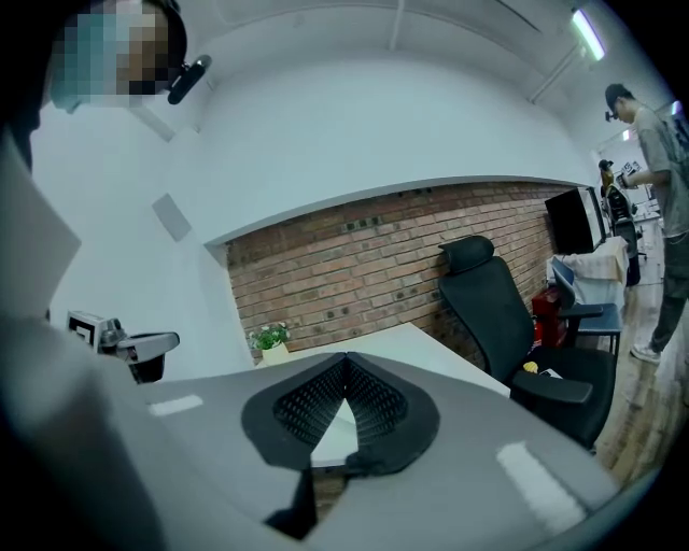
How much distance separates the camera from pixel (198, 241)?
[A] 28.8 cm [B] 42.9 cm [C] 63.9 cm
C

Along the viewing direction, how far away is pixel (227, 171)?
[A] 478.1 cm [B] 128.7 cm [C] 66.8 cm [D] 248.0 cm
C

Any idea how far pixel (350, 265) is from pixel (211, 305)?
[A] 71.5 cm [B] 46.3 cm [C] 30.0 cm
A

Compare pixel (462, 302) with pixel (350, 265): which one is closer to the camera?
[A] pixel (462, 302) [B] pixel (350, 265)
A

If I drew a straight line from pixel (213, 279) to pixel (227, 171), how long would it be?
[A] 16.2 cm [B] 57.5 cm [C] 8.6 cm [D] 30.5 cm
B

What's the camera depth reading for pixel (213, 279)?
[A] 69.2 cm [B] 42.4 cm [C] 113.1 cm [D] 25.9 cm
A

Estimate depth: pixel (211, 305).
[A] 263.0 cm [B] 64.0 cm [C] 102.5 cm [D] 164.2 cm
B

